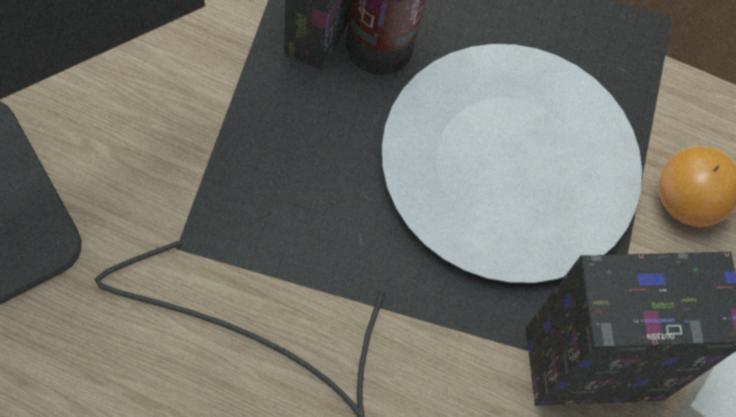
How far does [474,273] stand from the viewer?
2.901 ft

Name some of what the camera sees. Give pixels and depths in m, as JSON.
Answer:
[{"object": "plate", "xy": [511, 162], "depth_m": 0.938}, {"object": "box", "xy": [633, 327], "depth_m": 0.715}]

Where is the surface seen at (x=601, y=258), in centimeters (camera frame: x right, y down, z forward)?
(15.5, 3.3, 73.2)

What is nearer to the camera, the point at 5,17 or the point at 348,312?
the point at 5,17

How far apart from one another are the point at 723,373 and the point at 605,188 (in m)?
0.182

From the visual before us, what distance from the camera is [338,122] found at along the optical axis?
0.943 m

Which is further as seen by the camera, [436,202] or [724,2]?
[724,2]

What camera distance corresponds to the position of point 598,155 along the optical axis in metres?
0.943

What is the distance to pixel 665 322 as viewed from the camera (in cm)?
71.8

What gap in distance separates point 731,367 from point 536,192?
210 millimetres

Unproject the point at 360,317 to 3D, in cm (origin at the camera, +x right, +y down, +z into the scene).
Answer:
(-0.6, 8.7, 87.8)

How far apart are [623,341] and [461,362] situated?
0.616 ft

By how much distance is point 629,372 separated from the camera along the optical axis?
0.776 metres

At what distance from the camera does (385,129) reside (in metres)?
0.928

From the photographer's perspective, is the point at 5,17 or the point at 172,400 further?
the point at 172,400

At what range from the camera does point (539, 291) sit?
90.0cm

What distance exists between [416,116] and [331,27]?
0.341 ft

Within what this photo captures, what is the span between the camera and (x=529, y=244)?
2.971ft
